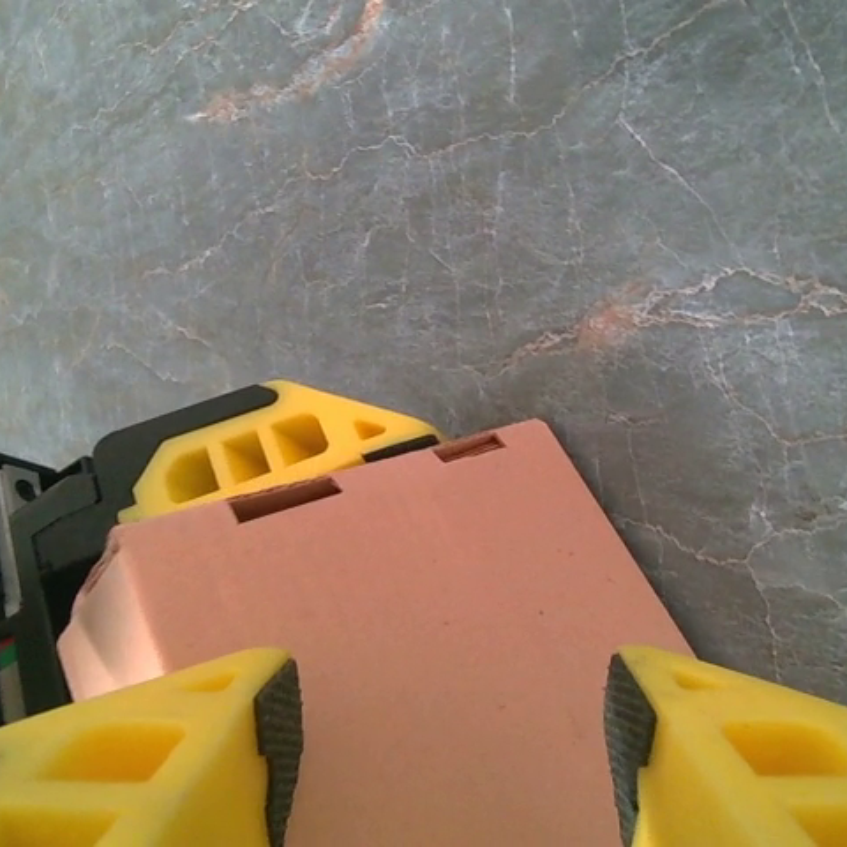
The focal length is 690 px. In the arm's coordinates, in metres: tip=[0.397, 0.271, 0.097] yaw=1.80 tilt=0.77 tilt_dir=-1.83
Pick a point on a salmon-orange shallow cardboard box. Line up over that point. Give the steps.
Salmon-orange shallow cardboard box: at (452, 592)
Going straight down, the gripper lands at: (682, 545)
Gap right in the image ≈ -0.020 m
Gap up in the image ≈ 0.001 m
Image right, in the arm's axes = (cos(yaw), sin(yaw)) = (cos(1.80), sin(1.80)) = (-0.227, 0.974)
Image up, in the arm's axes = (-sin(yaw), cos(yaw)) = (-0.974, -0.227)
Move = gap right × image right + gap up × image up = -0.020 × (-0.227, 0.974) + 0.001 × (-0.974, -0.227) = (0.004, -0.020) m
Target = tip + move = (0.397, 0.271) + (0.004, -0.020) = (0.401, 0.251) m
Distance to move = √(0.004² + (-0.020)²) = 0.02040 m
Lined up before the move (within 0.02 m)? 0.02040 ≥ 0.02, so no
